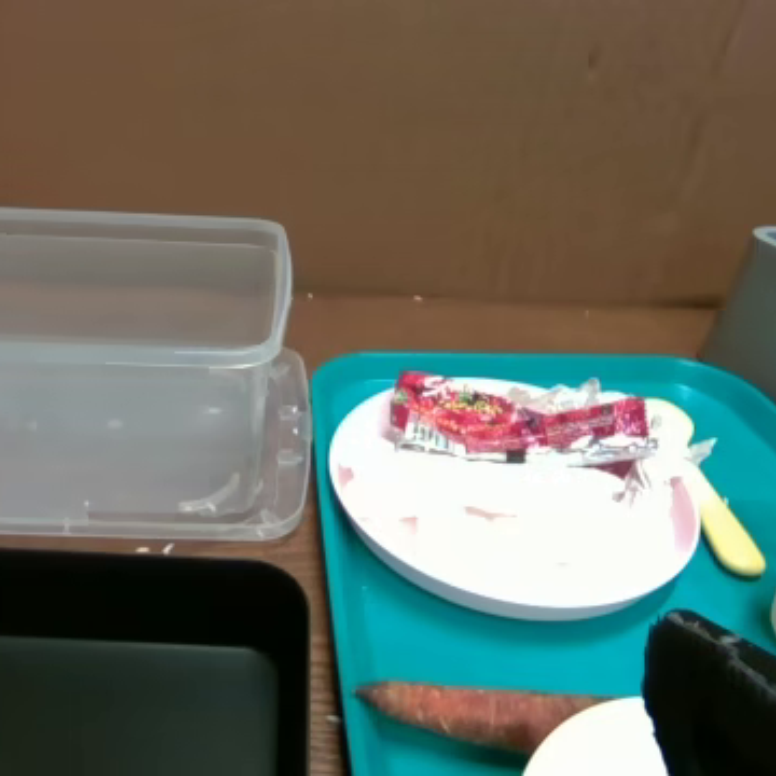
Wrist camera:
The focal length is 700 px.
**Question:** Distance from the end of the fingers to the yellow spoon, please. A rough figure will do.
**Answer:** 33 cm

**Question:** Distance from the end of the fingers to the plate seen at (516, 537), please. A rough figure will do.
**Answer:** 25 cm

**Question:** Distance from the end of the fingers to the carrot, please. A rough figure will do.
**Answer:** 18 cm

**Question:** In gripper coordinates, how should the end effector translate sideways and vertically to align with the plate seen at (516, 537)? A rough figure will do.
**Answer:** 9 cm to the right, then 13 cm down

